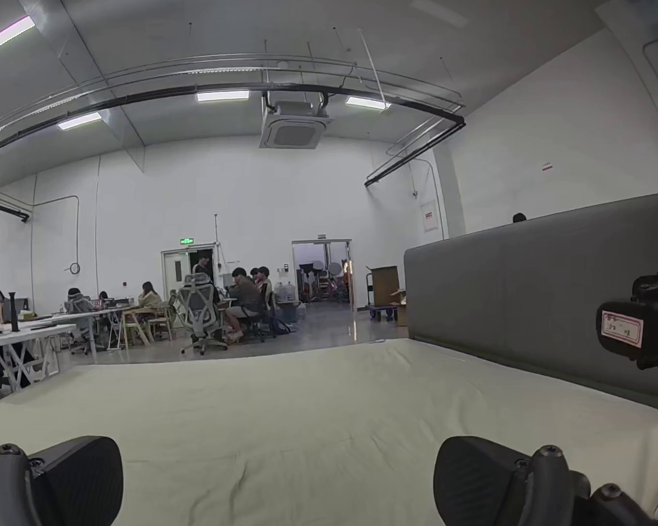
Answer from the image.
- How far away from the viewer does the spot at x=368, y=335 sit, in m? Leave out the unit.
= 4.52
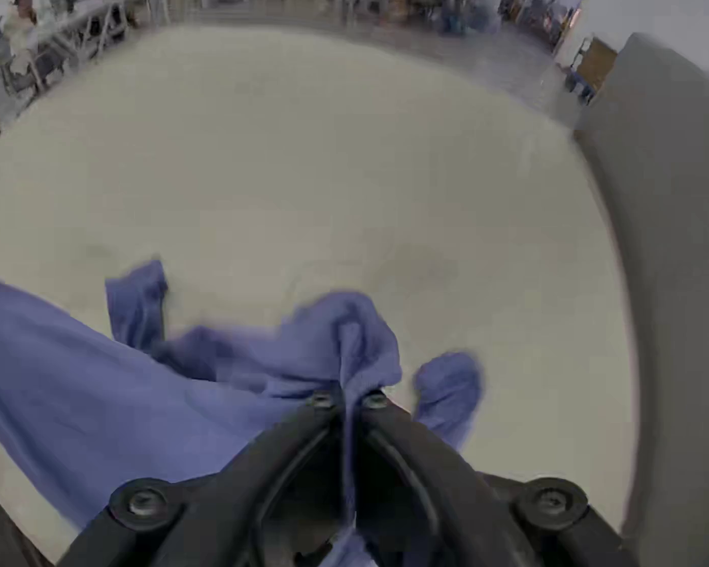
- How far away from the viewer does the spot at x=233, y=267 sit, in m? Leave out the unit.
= 0.36
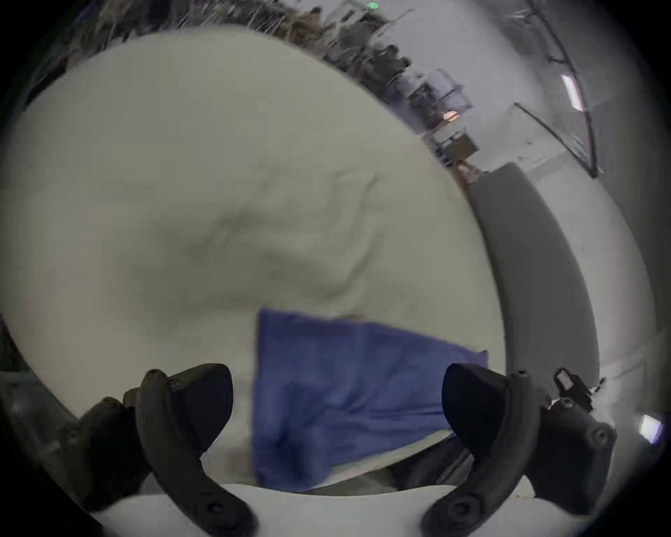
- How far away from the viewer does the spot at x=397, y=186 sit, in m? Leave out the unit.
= 0.44
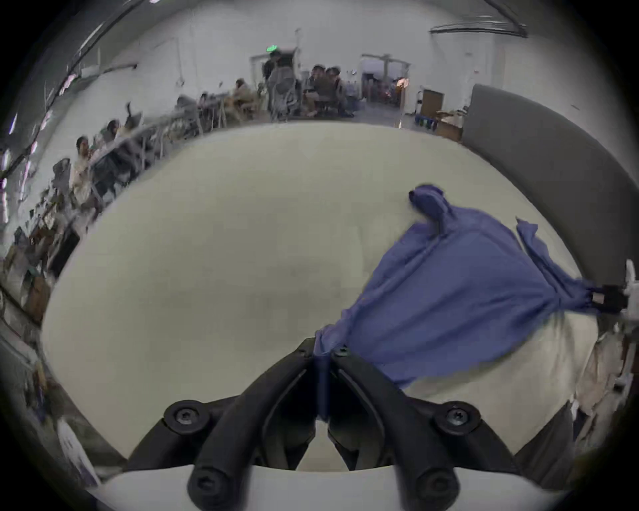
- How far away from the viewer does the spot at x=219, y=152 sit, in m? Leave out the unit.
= 0.63
